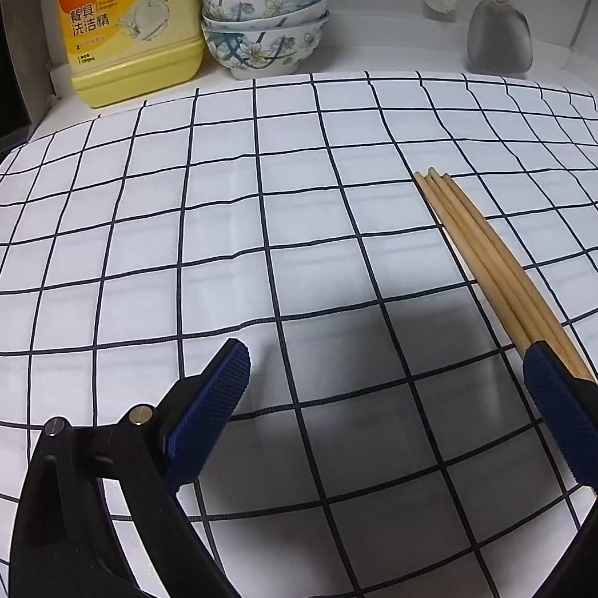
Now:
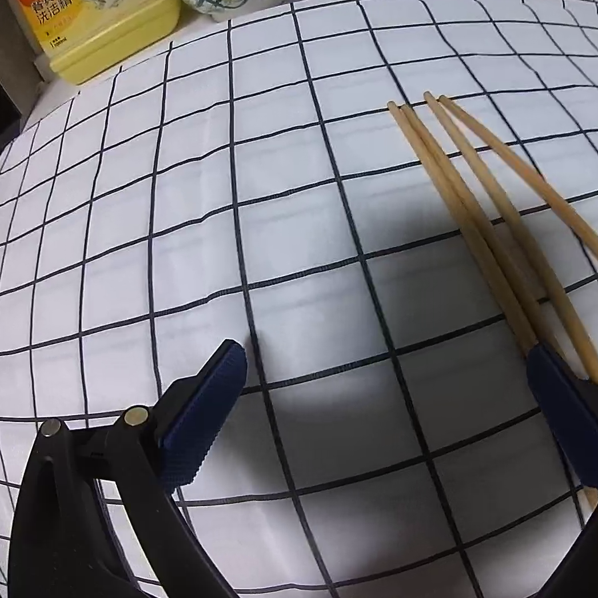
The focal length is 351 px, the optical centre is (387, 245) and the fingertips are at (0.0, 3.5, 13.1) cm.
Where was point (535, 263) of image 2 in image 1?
[517, 313]
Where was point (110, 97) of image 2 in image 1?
[134, 128]
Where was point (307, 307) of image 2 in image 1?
[334, 339]
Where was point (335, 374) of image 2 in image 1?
[359, 396]
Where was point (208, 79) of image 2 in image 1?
[234, 131]
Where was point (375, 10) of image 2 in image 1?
[383, 91]
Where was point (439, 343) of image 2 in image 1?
[445, 372]
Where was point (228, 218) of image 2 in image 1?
[259, 259]
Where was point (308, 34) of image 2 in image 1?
[326, 105]
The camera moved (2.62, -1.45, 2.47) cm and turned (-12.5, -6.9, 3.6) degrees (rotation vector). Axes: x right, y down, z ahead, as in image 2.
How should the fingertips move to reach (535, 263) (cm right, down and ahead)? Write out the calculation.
In image 1: (517, 313)
Lens distortion: too large to triangulate
Depth by eye ≈ 13.5 cm
Right of the camera ≈ 6.1 cm
Down from the camera ≈ 0.8 cm
From the fingertips = (right, down, depth) - fingertips = (6.1, 0.8, 13.5) - (0.0, 3.5, 13.1) = (6.1, -2.7, 0.4) cm
If I closed now, would that point be between the fingertips? no
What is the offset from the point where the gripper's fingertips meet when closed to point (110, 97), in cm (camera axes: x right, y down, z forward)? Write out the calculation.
In image 1: (134, 128)
Lens distortion: too large to triangulate
Depth by eye ≈ 17.2 cm
Right of the camera ≈ -19.4 cm
Down from the camera ≈ -10.4 cm
From the fingertips = (right, down, depth) - fingertips = (-19.4, -10.4, 17.2) - (0.0, 3.5, 13.1) = (-19.4, -13.9, 4.1) cm
If I closed now, would that point be between the fingertips? no
